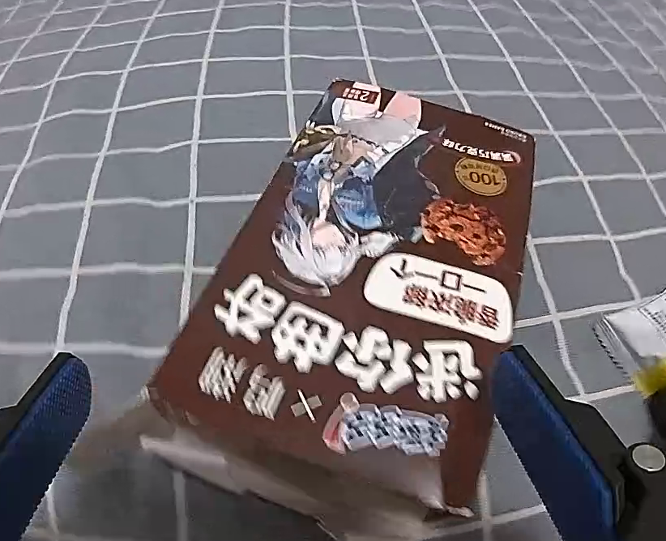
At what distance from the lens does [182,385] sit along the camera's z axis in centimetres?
12.1

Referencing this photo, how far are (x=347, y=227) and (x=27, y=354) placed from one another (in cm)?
13.0

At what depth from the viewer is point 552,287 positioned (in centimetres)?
19.8

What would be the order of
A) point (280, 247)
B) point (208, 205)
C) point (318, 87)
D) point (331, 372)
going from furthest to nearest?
1. point (318, 87)
2. point (208, 205)
3. point (280, 247)
4. point (331, 372)

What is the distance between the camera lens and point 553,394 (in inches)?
3.66

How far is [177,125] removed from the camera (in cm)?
24.1

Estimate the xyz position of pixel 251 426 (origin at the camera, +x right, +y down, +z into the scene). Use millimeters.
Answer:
(-19, 38, 116)

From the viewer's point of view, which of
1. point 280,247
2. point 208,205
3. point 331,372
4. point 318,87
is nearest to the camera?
point 331,372

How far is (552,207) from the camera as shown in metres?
0.22

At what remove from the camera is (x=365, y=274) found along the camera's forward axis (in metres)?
0.14

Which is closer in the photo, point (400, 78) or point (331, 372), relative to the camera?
point (331, 372)

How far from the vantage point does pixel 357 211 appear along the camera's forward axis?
15.6 cm

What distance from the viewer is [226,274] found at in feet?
0.46

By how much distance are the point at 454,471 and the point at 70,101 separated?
0.899 ft

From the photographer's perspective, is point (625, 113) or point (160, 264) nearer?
point (160, 264)

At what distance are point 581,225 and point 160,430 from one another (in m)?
0.20

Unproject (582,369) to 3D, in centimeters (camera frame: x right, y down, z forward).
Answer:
(9.9, 4.1, 17.8)

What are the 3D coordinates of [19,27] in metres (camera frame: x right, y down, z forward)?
(-0.250, -0.192, 0.307)

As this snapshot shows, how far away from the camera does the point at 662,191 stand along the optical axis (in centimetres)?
23.5

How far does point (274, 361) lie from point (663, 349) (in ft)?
0.52

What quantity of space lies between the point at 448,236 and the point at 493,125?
0.210 feet

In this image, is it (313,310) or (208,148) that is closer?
(313,310)

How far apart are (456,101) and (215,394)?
0.22 meters
